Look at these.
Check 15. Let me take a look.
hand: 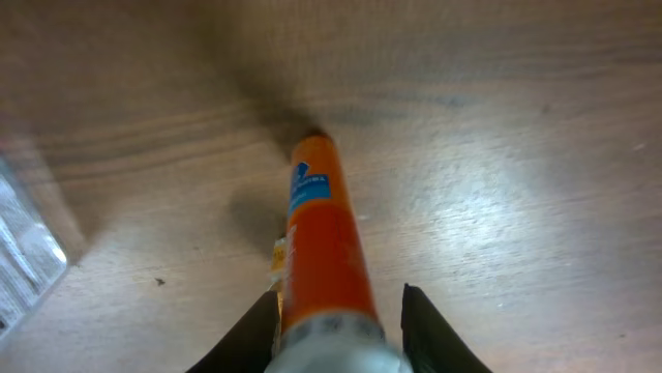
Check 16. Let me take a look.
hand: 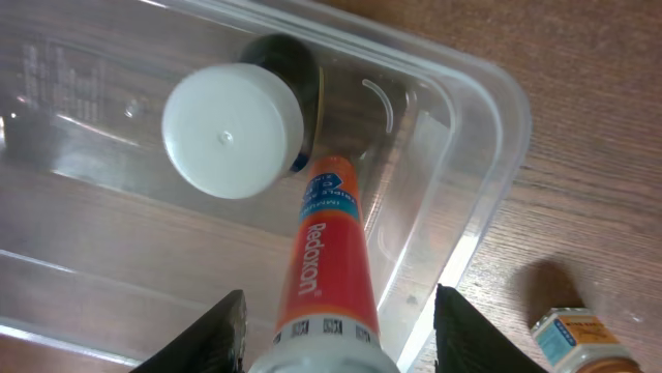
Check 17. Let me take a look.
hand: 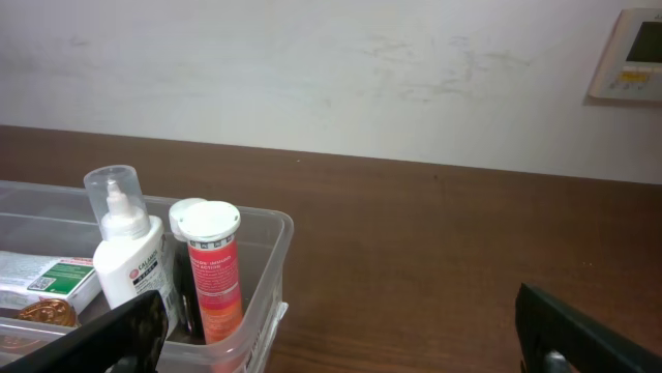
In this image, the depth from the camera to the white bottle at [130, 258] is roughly 8.9 inches.
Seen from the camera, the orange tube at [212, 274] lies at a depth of 7.7 inches.
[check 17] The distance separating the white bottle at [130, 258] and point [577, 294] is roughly 16.2 inches.
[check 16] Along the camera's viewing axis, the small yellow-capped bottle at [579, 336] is 7.7 inches out.
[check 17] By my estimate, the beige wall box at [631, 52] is 19.1 inches from the camera.
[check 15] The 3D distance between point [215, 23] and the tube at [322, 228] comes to 4.6 inches.
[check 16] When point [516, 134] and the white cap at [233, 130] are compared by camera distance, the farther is point [516, 134].
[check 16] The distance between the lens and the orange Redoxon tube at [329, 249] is 3.9 inches.
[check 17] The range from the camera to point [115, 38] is 23.5 inches.
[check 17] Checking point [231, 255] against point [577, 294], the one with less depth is point [231, 255].
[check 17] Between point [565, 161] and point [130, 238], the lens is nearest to point [130, 238].
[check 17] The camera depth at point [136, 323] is 3.0 inches.
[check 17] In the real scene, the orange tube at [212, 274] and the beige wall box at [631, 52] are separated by 25.0 inches, point to point.
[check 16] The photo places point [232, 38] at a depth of 6.9 inches.
